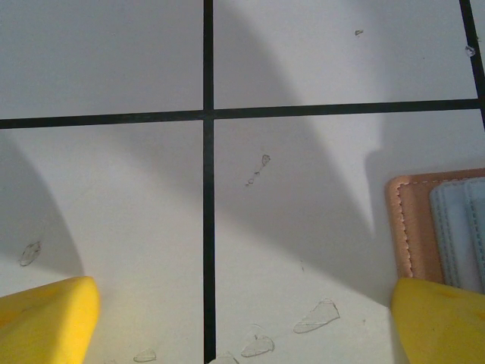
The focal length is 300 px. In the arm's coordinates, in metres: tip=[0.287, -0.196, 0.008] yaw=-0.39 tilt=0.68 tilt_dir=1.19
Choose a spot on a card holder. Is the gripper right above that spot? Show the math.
Card holder: pixel (438, 227)
Going straight down, the gripper lands at: (245, 291)
Gap right in the picture: about 0.060 m
Gap up in the picture: about 0.019 m
Picture right, in the arm's axes = (cos(yaw), sin(yaw)) = (cos(-0.39), sin(-0.39)) = (0.925, -0.380)
Picture up, in the arm's axes = (-sin(yaw), cos(yaw)) = (0.380, 0.925)
Move = gap right * picture right + gap up * picture up = 0.060 * (0.925, -0.380) + 0.019 * (0.380, 0.925) = (0.063, -0.005) m
Goal = tip + move = (0.287, -0.196) + (0.063, -0.005) = (0.350, -0.201) m
Length of the move = sqrt(0.063^2 + (-0.005)^2) = 0.063 m
Lined up (within 0.02 m)? 0.063 >= 0.02, so no
